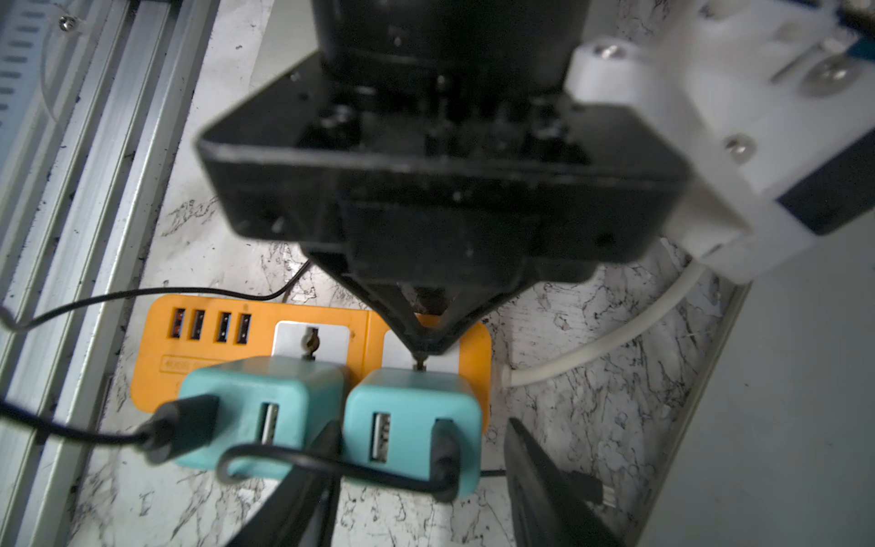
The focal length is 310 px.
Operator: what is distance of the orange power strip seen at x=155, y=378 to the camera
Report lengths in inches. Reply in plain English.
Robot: In camera coordinates, the orange power strip seen at x=155, y=378 has a depth of 5.3in.
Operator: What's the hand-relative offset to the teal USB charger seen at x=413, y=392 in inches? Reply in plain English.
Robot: Measured from the fingertips in the gripper frame, the teal USB charger seen at x=413, y=392 lies 0.2in left, 0.6in up and 0.1in forward.
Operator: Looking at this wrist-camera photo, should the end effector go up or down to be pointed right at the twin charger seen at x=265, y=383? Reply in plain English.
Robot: To aim directly at the twin charger seen at x=265, y=383, the end effector must shift, in its own camera frame, up.
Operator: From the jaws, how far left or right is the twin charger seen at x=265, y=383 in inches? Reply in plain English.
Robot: Taken left-right from the claw, the twin charger seen at x=265, y=383 is located 1.9in left.
